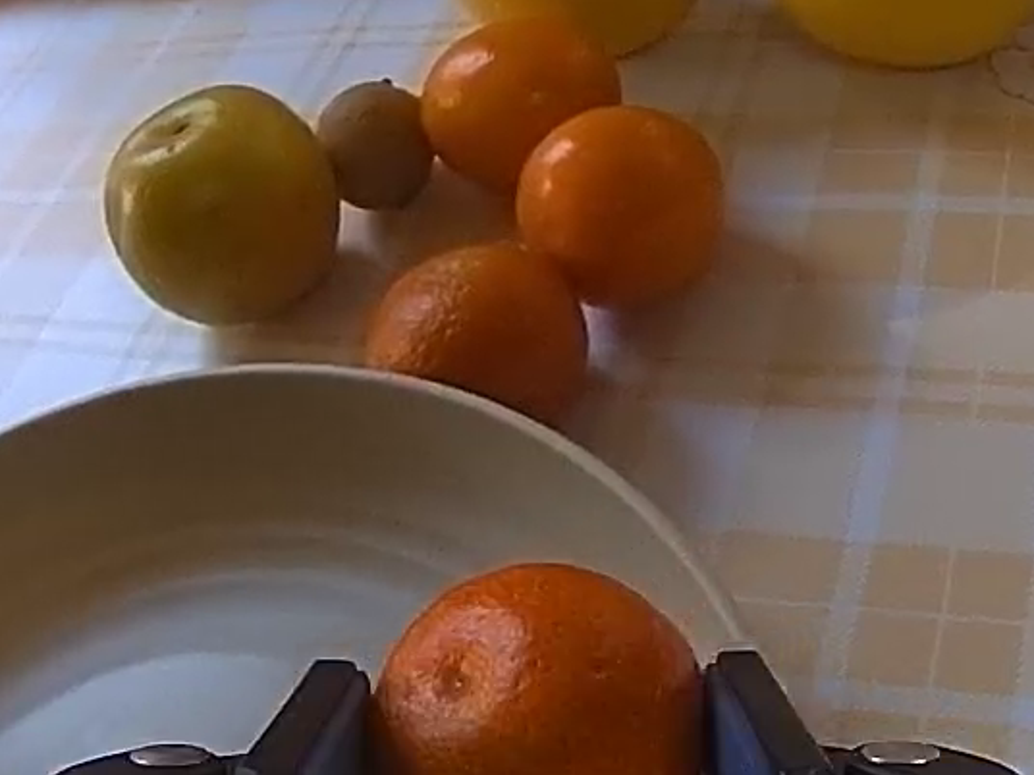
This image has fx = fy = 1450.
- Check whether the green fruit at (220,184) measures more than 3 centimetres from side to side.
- yes
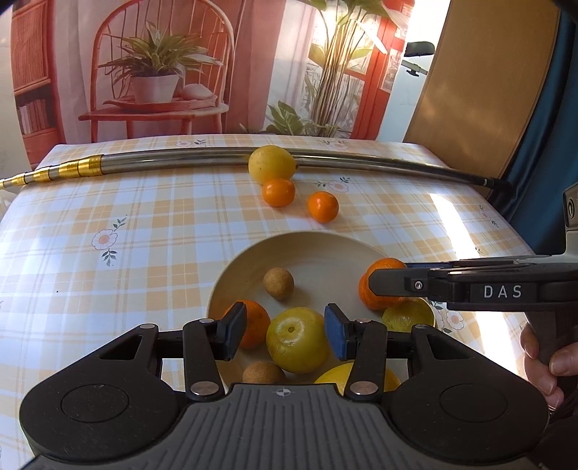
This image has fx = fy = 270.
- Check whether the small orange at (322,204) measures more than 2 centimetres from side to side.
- yes
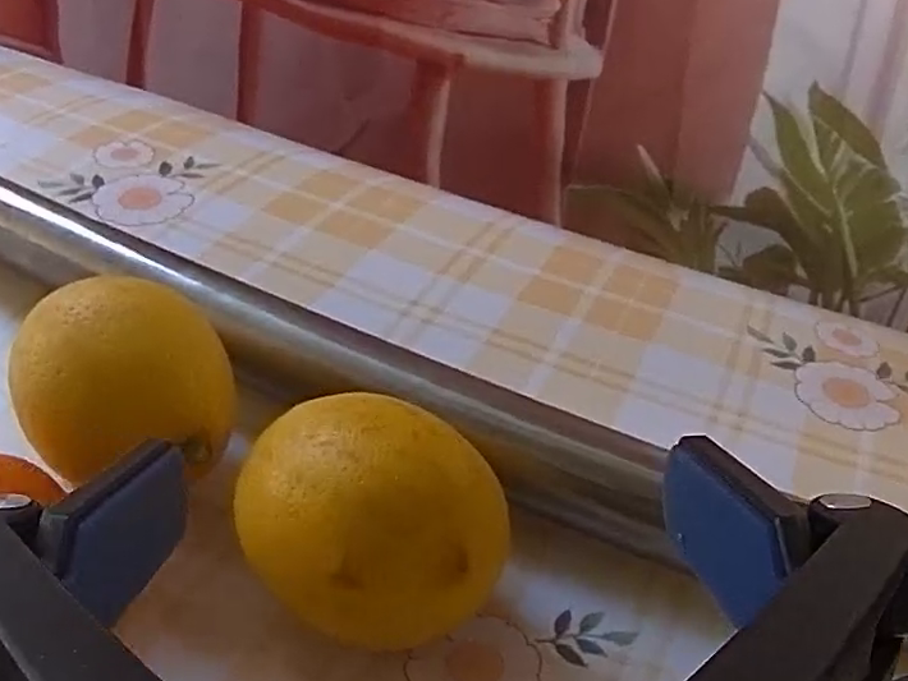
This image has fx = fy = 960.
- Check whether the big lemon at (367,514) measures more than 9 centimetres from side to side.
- no
